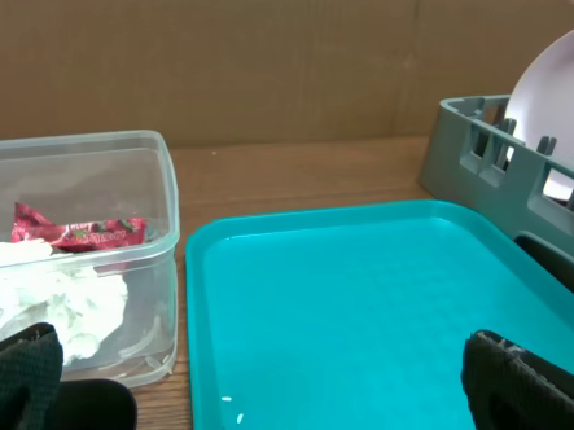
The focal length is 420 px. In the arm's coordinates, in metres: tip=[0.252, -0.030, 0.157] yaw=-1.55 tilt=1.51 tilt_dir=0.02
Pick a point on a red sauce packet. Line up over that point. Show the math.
Red sauce packet: pixel (83, 228)
Where the gripper would land: below the picture
Gap right in the picture: about -0.146 m
Gap up in the picture: about 0.224 m
Picture right, in the arm's axes = (cos(yaw), sin(yaw)) = (cos(-1.55), sin(-1.55)) = (0.021, -1.000)
Picture up, in the arm's axes = (-sin(yaw), cos(yaw)) = (1.000, 0.021)
Move = gap right * picture right + gap up * picture up = -0.146 * (0.021, -1.000) + 0.224 * (1.000, 0.021) = (0.221, 0.151) m
Goal = tip + move = (0.252, -0.030) + (0.221, 0.151) = (0.473, 0.121) m
Length of the move = sqrt(0.221^2 + 0.151^2) = 0.268 m
Lined up already (within 0.02 m)? 0.268 >= 0.02, so no
